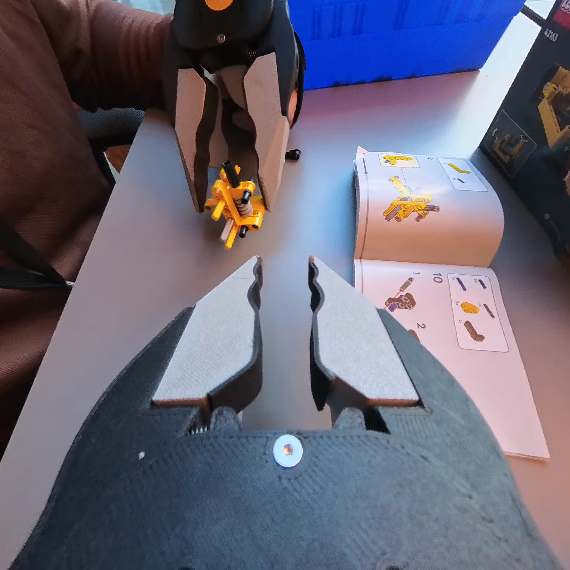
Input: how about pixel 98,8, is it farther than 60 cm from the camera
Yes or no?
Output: No
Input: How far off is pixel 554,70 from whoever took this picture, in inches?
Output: Approx. 6.7 in
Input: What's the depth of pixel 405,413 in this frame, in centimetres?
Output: Approx. 6.1 cm
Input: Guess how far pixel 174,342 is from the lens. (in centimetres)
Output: Approx. 8.0 cm
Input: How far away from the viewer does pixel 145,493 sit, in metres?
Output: Approx. 0.044 m
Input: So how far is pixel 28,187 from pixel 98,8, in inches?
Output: Approx. 8.8 in
